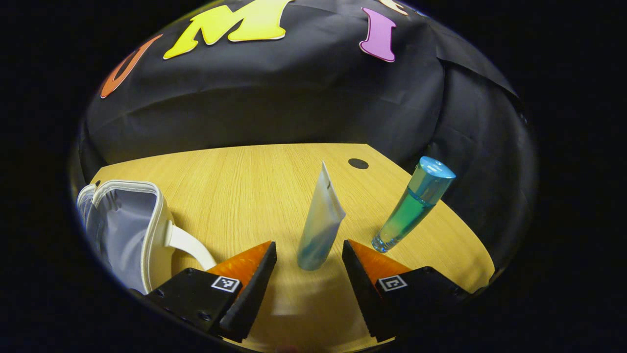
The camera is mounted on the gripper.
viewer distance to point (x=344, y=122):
43 cm
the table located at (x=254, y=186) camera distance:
25 cm
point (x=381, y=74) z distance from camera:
34 cm
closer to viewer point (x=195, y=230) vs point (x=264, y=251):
point (x=264, y=251)
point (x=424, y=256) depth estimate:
15 cm
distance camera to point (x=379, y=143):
52 cm
